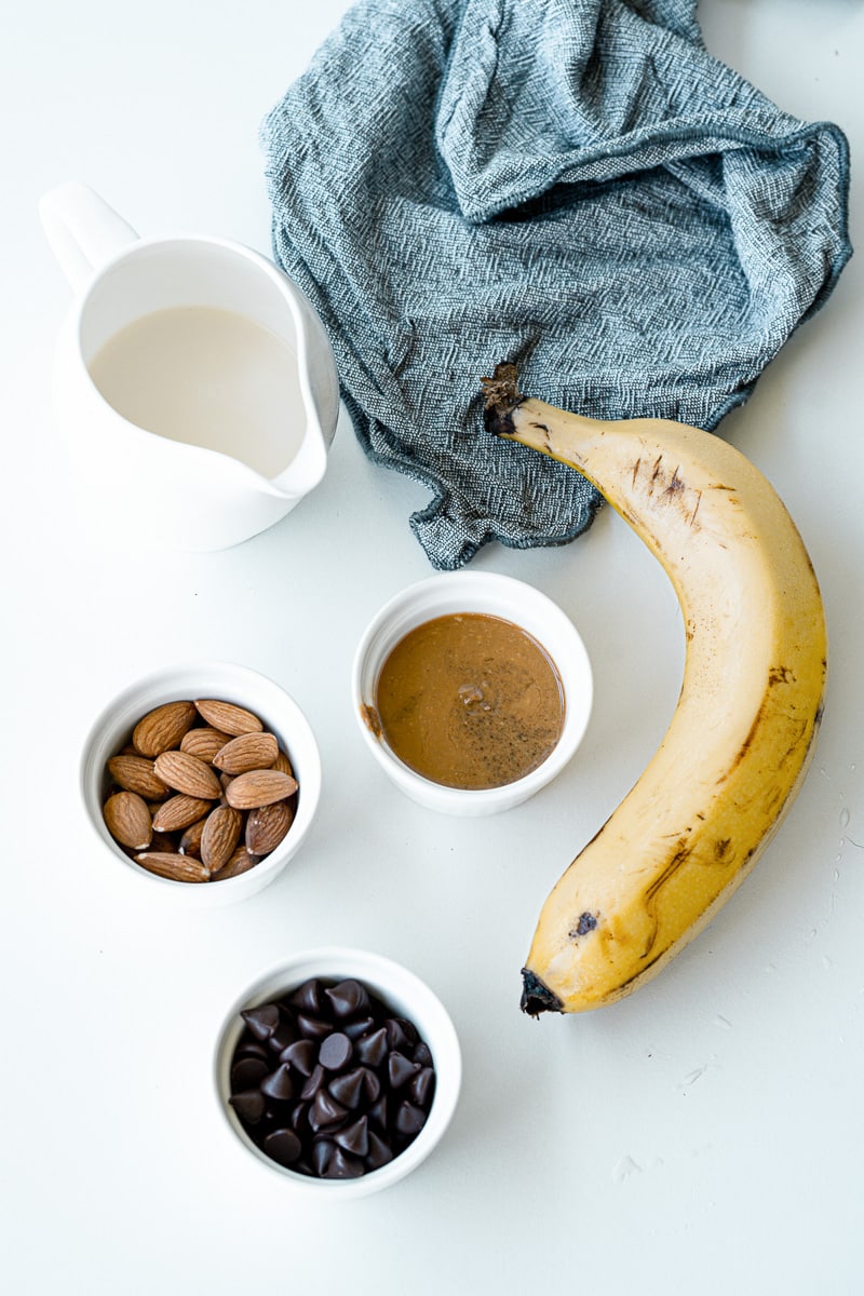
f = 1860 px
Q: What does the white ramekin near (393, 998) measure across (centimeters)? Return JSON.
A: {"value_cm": 7.4}
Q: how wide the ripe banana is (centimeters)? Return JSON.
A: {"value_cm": 4.2}
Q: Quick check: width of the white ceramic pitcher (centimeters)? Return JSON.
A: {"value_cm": 8.4}
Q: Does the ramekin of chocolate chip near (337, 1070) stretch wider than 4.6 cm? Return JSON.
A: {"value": true}
